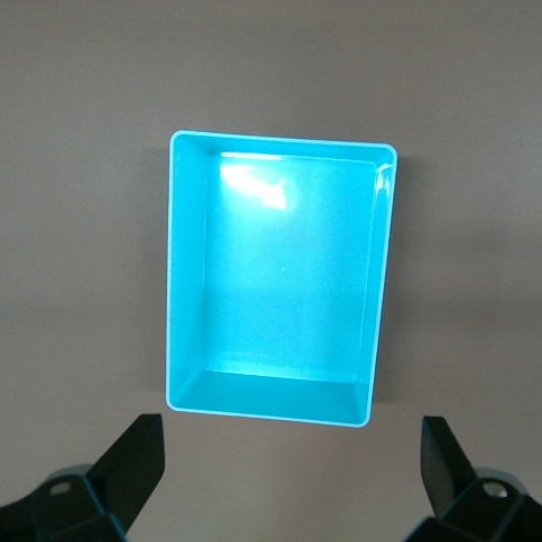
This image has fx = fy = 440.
Please tell me if, in the camera image, the end effector must shift up or down to be aimed at the blue container located at (279, 220). Reply in plain English. Per the wrist feed, pointing the jaws at the blue container located at (279, 220) needs a move up.
Q: lateral offset of the blue container located at (279, 220) from the end effector's fingertips. Answer in cm. Reply in plain English. Relative to the jaws, the side-to-side position of the blue container located at (279, 220) is 4.3 centimetres left.
